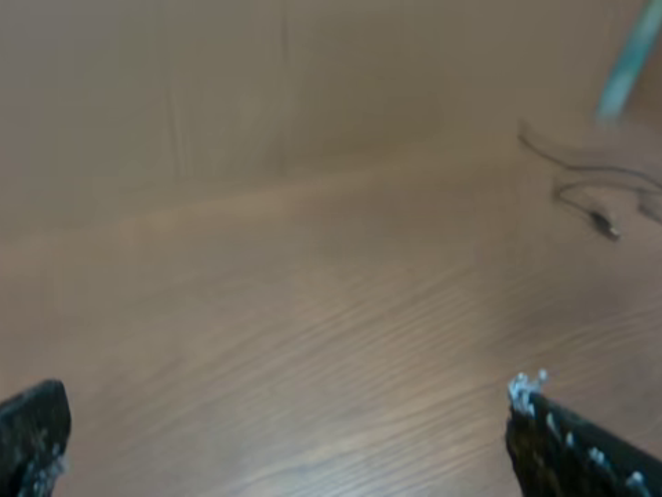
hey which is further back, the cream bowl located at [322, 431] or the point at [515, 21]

Can't see any cream bowl.

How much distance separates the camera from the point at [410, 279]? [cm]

~47.9 cm.

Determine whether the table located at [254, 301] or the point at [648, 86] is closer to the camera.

The table located at [254, 301].

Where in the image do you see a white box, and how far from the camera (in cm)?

Not found.

